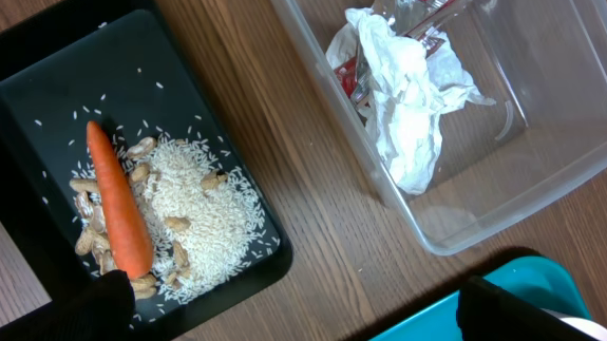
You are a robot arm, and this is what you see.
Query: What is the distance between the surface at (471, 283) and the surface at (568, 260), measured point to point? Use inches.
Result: 13.4 in
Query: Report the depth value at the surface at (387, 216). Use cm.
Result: 32.6 cm
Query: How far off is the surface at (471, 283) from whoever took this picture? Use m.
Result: 0.092 m
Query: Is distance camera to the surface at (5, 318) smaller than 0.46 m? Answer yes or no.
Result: yes
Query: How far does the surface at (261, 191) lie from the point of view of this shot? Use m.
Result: 0.307 m
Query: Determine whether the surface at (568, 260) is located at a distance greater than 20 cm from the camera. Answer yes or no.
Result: yes
